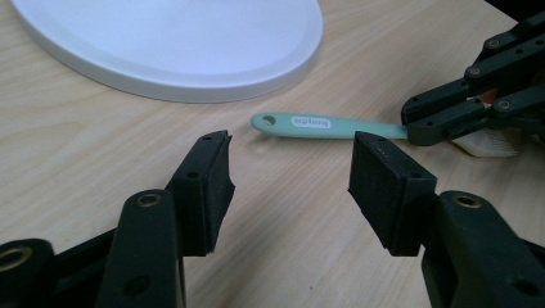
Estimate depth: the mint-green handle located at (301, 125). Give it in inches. It's about 6 in away.
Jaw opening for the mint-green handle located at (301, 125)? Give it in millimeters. 12 mm wide.
